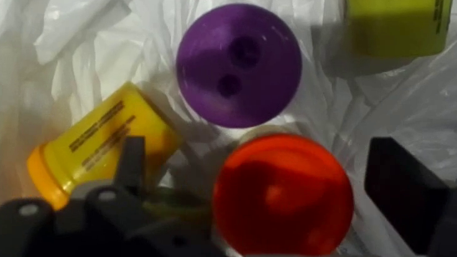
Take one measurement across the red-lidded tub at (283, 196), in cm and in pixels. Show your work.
Real size ≈ 4.8 cm
Opposite edges: (213, 194), (352, 195)
Size in pixels = √((352 - 213)² + (195 - 194)²) = 139 px
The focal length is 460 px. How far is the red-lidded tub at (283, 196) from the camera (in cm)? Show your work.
Distance = focal length · real size / size in pixels = 460 · 4.8 / 139 = 15.9 cm
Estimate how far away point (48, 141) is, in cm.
21.2
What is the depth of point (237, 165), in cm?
16.4
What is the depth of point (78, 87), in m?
0.220
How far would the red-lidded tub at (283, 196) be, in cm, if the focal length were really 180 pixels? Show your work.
Distance = focal length · real size / size in pixels = 180 · 4.8 / 139 = 6.2 cm
